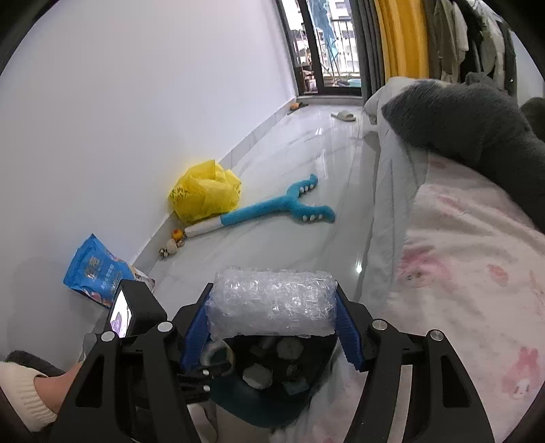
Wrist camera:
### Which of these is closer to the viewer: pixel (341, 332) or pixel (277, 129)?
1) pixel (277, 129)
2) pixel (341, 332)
2

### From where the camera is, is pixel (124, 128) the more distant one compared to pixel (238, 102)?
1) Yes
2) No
2

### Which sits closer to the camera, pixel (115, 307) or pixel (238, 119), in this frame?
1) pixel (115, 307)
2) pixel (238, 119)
1

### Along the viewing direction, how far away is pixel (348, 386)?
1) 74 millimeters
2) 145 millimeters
2

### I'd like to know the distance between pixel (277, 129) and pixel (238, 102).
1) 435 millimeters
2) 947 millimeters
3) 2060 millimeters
1

